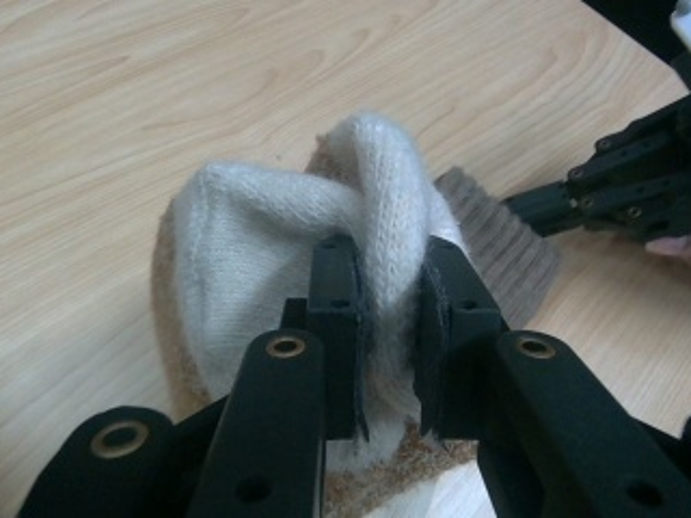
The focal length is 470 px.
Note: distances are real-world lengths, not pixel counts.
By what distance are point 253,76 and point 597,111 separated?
0.27 m

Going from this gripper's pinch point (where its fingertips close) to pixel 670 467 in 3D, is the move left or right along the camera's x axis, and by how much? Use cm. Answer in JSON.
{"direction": "right", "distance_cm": 2.7}

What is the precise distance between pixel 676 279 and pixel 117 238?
343mm

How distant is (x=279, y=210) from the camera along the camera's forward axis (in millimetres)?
119

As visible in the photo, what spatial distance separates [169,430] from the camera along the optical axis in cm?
6.0

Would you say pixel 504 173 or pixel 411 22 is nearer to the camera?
pixel 504 173

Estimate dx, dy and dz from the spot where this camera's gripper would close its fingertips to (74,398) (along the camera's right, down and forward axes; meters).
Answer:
(-0.128, 0.054, 0.090)

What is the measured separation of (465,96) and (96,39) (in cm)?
25.9

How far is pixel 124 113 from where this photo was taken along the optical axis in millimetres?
281

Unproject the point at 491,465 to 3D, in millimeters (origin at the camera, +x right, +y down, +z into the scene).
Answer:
(23, 33, 75)

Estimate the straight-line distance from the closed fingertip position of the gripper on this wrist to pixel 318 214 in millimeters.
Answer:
24

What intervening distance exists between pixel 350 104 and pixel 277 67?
0.06 meters

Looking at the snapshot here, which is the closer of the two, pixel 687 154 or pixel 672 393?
pixel 687 154

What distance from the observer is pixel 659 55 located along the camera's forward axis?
0.45m

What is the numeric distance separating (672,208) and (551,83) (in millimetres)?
206

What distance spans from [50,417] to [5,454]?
0.066 feet

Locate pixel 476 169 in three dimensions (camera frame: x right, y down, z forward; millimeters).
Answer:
(88, -61, 318)

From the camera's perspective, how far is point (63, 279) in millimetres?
227

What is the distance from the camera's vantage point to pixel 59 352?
0.694 feet

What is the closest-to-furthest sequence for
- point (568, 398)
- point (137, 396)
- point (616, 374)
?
point (568, 398)
point (137, 396)
point (616, 374)

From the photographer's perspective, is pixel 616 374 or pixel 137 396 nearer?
pixel 137 396

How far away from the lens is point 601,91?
389mm

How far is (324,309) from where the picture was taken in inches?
3.12

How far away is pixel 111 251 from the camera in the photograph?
0.783 feet

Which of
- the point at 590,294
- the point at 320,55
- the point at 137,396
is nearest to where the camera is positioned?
the point at 137,396

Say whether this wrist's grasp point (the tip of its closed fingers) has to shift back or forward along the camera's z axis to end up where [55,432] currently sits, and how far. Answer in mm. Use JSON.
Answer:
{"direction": "forward", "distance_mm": 83}

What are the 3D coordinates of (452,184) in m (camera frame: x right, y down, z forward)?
(0.056, -0.039, 0.246)
